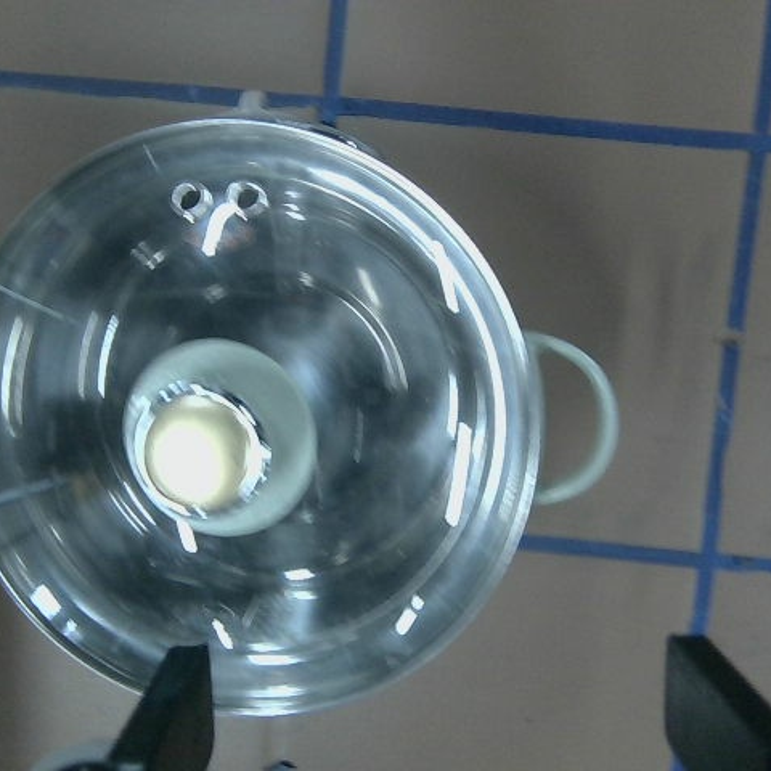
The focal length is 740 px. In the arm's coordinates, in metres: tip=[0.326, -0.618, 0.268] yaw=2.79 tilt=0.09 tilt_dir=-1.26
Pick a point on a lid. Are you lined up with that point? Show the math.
Lid: at (243, 416)
Where the gripper would land: (427, 477)
Gap right in the picture ≈ -0.061 m
Gap up in the picture ≈ 0.047 m
Picture right, in the arm's axes = (cos(yaw), sin(yaw)) = (cos(2.79), sin(2.79)) = (-0.939, 0.344)
Picture up, in the arm's axes = (-sin(yaw), cos(yaw)) = (-0.344, -0.939)
Move = gap right × picture right + gap up × picture up = -0.061 × (-0.939, 0.344) + 0.047 × (-0.344, -0.939) = (0.041, -0.065) m
Target = tip + move = (0.326, -0.618) + (0.041, -0.065) = (0.367, -0.683) m
Length of the move = √(0.041² + (-0.065)²) = 0.077 m
Lined up (within 0.02 m)? 0.077 ≥ 0.02, so no
